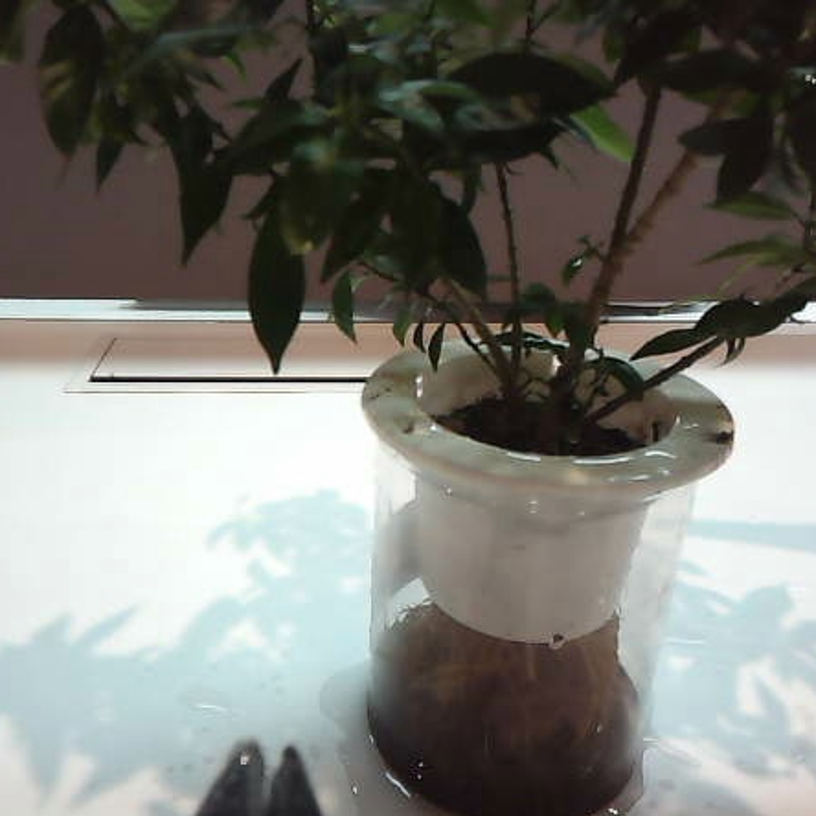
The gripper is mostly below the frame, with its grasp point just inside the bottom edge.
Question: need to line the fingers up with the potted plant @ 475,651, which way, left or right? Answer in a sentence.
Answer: The side of the gripper that the potted plant @ 475,651 is on is the right.

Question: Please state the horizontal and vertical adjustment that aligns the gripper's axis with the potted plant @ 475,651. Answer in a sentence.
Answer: In the gripper frame, pointing the fingers straight at the potted plant @ 475,651 calls for a shift of 48 mm right and 108 mm down.

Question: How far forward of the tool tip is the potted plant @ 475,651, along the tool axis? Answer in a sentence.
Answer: The approach depth from the fingertips to the potted plant @ 475,651 is about 136 mm.

